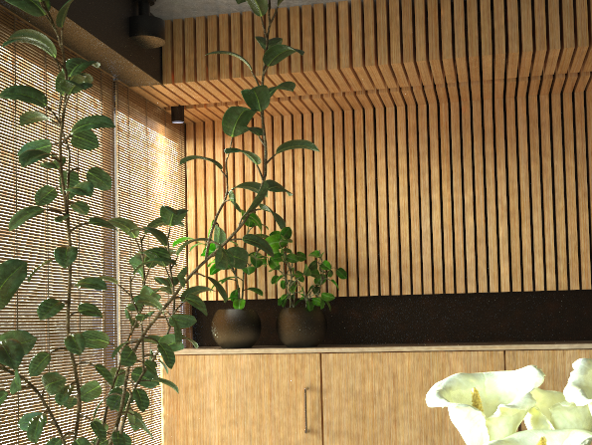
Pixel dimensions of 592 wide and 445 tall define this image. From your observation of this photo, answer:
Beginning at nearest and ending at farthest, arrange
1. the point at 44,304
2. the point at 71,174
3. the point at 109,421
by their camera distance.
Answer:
1. the point at 44,304
2. the point at 71,174
3. the point at 109,421

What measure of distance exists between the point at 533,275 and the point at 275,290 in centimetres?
195

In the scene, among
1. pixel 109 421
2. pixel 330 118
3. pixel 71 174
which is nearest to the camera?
pixel 71 174

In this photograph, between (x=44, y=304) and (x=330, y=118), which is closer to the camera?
(x=44, y=304)

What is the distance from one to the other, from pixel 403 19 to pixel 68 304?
2.85m

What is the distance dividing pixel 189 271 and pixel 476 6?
2958 millimetres

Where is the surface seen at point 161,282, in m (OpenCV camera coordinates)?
(-0.76, 0.34, 4.94)

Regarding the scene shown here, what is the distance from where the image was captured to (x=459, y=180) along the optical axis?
660cm

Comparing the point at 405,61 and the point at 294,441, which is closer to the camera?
the point at 405,61

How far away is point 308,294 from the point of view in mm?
6396

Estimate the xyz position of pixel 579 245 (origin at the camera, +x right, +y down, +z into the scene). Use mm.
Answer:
(2092, 172, 6559)

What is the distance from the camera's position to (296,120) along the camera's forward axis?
692 cm

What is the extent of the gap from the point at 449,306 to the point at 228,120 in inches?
122

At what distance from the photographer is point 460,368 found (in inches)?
231

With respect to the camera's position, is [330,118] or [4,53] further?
[330,118]

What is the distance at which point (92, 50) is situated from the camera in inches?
205

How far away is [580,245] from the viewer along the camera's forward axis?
20.9ft

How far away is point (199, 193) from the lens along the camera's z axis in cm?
703

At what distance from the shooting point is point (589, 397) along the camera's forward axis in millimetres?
786

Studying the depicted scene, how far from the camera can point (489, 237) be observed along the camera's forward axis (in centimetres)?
651

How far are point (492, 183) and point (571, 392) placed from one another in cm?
591

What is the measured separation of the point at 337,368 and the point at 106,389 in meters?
1.59

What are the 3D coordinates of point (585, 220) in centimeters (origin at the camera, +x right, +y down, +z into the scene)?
(207, -1, 637)
